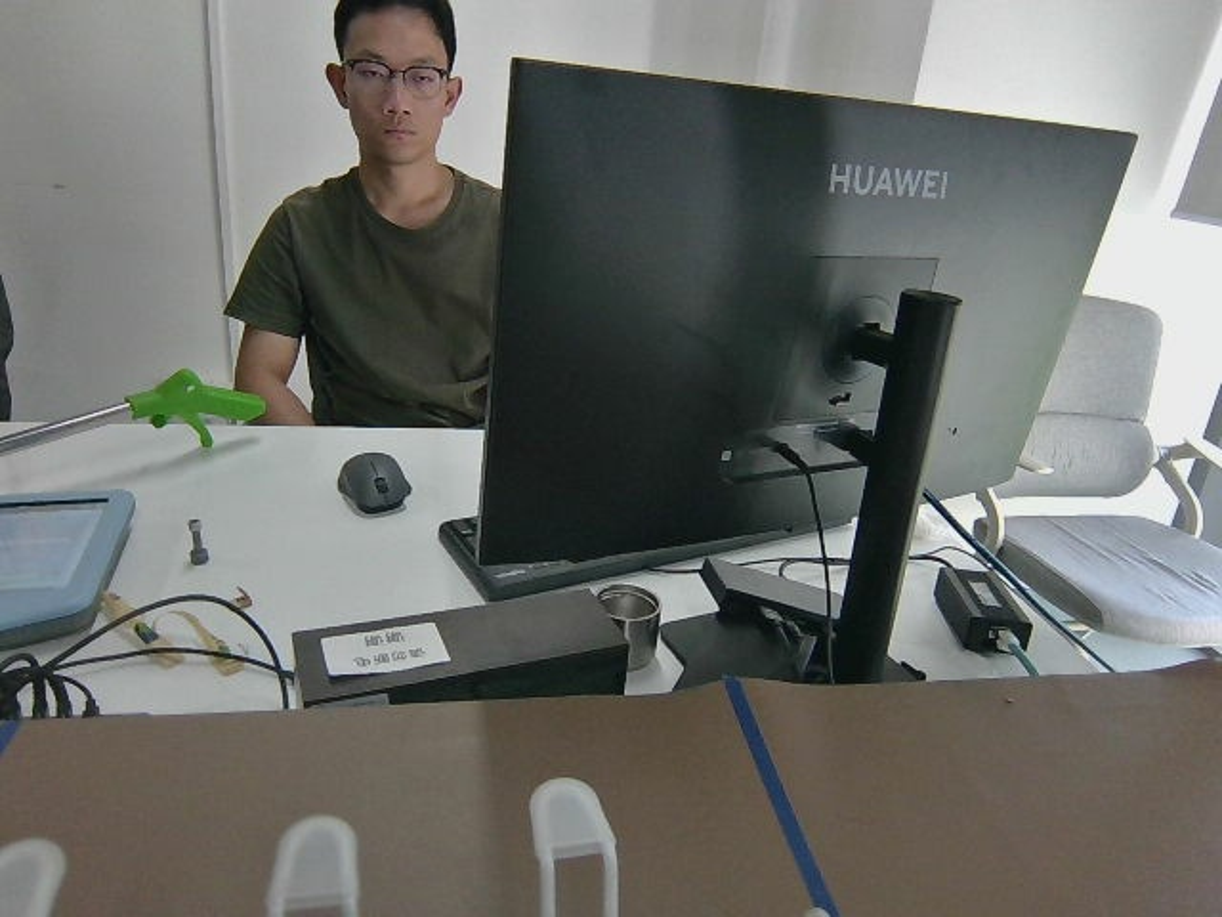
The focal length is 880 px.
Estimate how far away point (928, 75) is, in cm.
165.2
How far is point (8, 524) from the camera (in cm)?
79.1
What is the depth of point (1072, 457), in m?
1.832
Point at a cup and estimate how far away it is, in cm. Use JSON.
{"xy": [634, 606], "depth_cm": 74.8}
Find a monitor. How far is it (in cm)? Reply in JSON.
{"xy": [707, 237], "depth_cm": 54.7}
